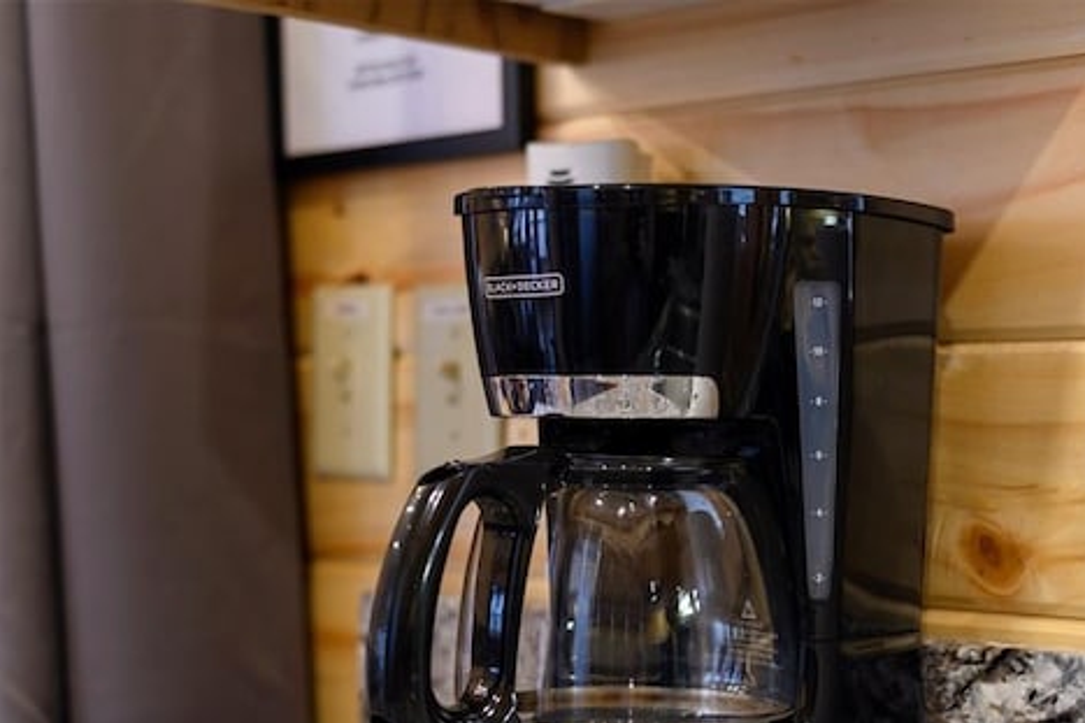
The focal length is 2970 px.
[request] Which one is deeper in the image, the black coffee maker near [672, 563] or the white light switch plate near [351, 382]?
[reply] white light switch plate
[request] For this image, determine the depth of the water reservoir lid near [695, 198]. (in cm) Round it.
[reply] 132
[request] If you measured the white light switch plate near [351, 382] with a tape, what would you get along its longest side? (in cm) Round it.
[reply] 11
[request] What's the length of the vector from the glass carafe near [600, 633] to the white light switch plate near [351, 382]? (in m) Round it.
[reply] 0.47
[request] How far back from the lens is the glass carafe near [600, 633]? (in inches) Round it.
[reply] 55
